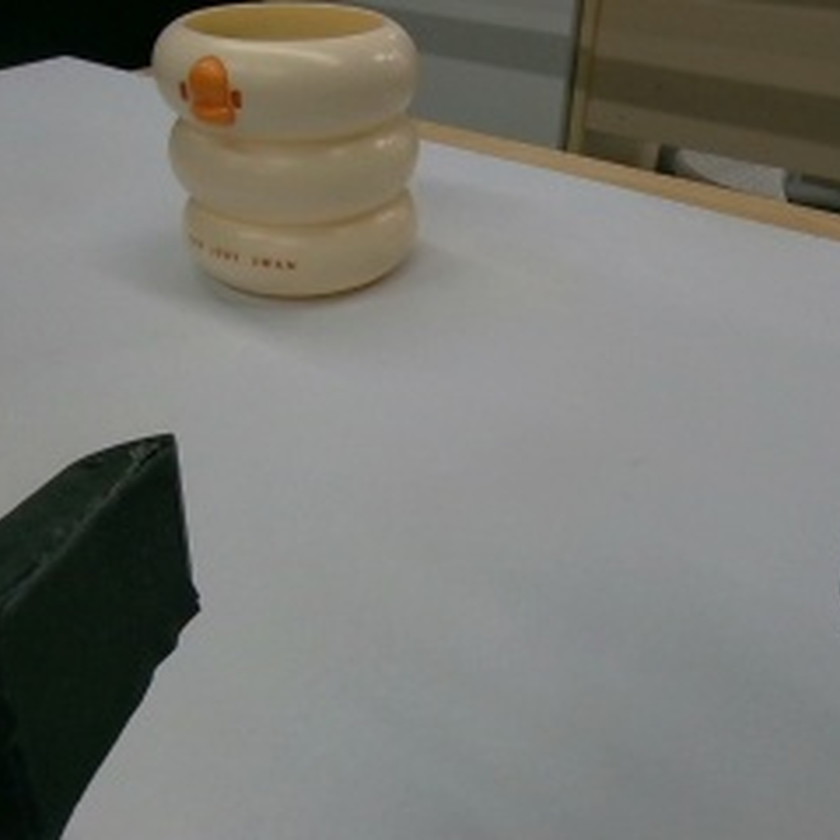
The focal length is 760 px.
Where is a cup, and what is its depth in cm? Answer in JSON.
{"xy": [288, 148], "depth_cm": 28.1}
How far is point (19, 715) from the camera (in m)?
0.06
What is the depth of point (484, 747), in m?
0.17
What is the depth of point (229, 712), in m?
0.17
